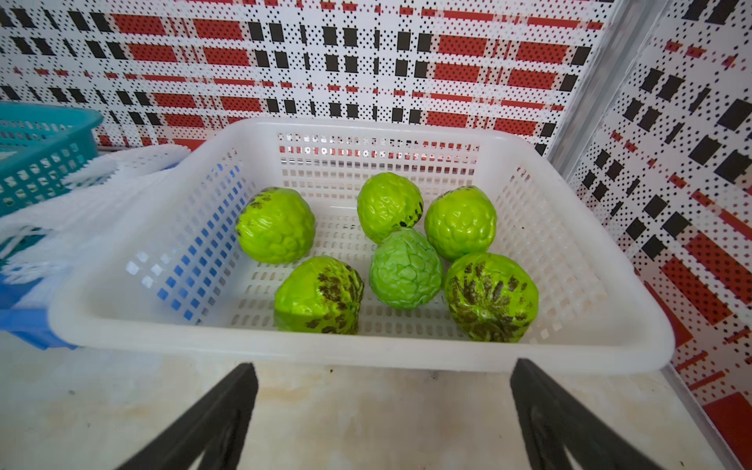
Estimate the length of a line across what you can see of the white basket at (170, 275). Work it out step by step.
True span ~ 35.3 cm
Opposite edges: (112, 230), (624, 257)
Span in pixels = sqrt((624 - 112)**2 + (257 - 230)**2) = 513 px
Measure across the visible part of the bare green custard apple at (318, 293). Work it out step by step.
True span ~ 6.6 cm
Opposite edges: (276, 292), (362, 296)
Span in pixels = sqrt((362 - 276)**2 + (296 - 292)**2) = 86 px
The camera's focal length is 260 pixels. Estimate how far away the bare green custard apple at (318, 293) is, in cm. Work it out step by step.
Distance = focal length * true span / span in pixels = 260 * 6.6 / 86 = 20.0 cm
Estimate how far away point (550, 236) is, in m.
0.23
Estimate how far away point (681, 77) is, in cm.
29.4
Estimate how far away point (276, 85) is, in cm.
44.1
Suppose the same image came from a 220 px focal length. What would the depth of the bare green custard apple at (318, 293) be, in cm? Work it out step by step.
Distance = focal length * true span / span in pixels = 220 * 6.6 / 86 = 16.9 cm
